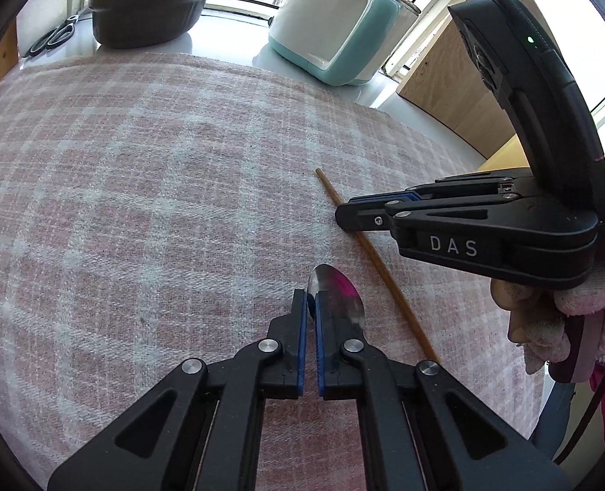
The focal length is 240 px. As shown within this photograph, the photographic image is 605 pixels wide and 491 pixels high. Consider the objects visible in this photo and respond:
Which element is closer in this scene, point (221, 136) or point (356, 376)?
point (356, 376)

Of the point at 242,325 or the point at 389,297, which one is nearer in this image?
the point at 242,325

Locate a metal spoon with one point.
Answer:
(340,295)

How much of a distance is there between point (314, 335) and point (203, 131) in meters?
0.151

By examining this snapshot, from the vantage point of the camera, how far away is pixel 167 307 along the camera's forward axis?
0.334 feet

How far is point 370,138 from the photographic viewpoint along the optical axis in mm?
229

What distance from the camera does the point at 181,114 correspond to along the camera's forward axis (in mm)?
147

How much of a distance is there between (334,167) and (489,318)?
0.772ft

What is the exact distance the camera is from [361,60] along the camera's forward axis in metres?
0.187

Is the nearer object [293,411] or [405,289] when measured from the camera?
[293,411]

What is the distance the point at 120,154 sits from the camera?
11.6 cm

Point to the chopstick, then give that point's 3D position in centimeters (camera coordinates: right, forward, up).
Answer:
(371, 251), at (4.8, 16.4, -0.4)

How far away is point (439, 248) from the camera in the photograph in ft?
0.271

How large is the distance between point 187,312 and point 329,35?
0.940 feet

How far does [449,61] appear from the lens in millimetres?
281

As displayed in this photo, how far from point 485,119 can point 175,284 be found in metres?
0.626

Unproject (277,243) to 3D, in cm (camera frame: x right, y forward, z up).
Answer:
(-1.4, 14.0, 0.1)

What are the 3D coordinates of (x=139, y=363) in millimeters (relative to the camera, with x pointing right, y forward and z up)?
(-76, 85, -55)

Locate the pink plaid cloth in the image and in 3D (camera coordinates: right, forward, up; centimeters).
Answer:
(149, 183), at (-9.0, 12.0, 3.5)

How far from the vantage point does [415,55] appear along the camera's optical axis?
0.316m
